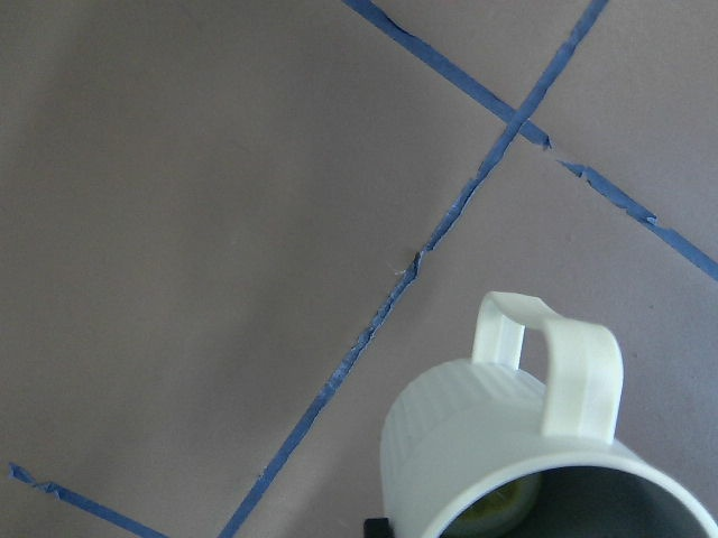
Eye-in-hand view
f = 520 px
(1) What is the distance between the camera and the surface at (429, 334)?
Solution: 37.2 centimeters
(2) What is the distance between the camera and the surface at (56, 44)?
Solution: 31.0 centimeters
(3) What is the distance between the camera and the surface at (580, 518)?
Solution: 18.2 centimeters
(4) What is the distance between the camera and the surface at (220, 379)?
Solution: 36.6 centimeters
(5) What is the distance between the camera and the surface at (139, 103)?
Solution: 32.1 centimeters
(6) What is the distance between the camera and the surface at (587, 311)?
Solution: 37.8 centimeters
